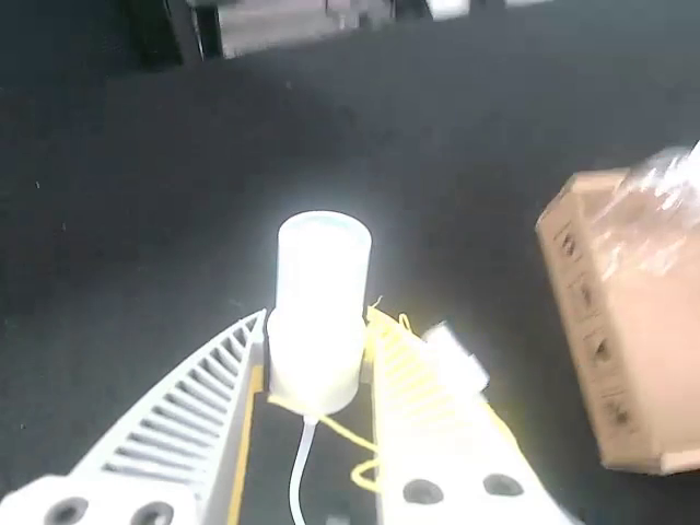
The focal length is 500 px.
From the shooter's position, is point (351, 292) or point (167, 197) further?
point (167, 197)

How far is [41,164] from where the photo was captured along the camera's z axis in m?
0.337

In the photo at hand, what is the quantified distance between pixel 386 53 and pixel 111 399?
305mm

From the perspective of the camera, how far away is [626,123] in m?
0.365

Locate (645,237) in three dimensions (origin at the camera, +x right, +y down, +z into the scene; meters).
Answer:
(0.198, -0.011, 0.320)

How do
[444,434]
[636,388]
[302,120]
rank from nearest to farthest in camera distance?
[444,434]
[636,388]
[302,120]

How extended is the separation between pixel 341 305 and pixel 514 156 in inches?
11.11

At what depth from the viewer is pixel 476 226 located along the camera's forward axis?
32.8 centimetres

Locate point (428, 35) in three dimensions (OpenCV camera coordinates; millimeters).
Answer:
(71, -172, 389)

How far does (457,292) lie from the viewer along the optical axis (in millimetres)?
312

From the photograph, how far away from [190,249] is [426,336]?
6.13 inches

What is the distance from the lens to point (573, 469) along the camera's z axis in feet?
0.910

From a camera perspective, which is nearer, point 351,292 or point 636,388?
point 351,292

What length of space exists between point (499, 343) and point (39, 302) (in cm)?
27.7

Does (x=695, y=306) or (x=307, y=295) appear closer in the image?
(x=307, y=295)

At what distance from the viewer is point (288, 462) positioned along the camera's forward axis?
272 mm

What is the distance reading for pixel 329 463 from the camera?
27.3 cm

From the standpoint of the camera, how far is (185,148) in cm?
34.3

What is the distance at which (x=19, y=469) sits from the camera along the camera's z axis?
26.2cm

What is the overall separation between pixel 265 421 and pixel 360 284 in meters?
0.195

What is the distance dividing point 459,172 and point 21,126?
308 mm

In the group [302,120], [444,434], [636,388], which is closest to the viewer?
[444,434]

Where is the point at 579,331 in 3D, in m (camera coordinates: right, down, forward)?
(0.144, 0.046, 0.296)
